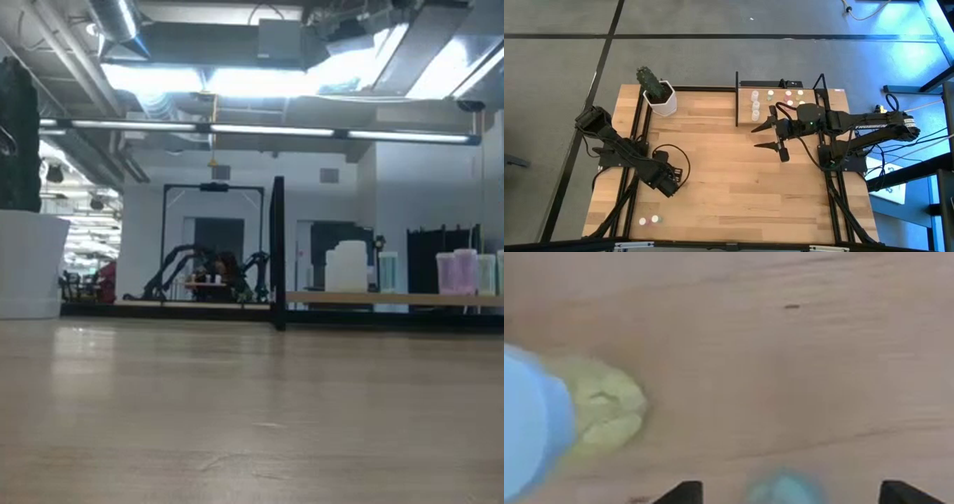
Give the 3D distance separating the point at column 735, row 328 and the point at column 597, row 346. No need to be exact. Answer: 38 millimeters
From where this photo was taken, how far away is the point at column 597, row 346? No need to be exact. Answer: 147 millimeters
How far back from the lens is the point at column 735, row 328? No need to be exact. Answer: 142 millimeters
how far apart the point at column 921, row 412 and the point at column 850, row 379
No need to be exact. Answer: 20 millimeters
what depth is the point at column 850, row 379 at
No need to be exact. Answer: 138 millimeters
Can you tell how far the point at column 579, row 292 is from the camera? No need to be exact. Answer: 148 millimeters
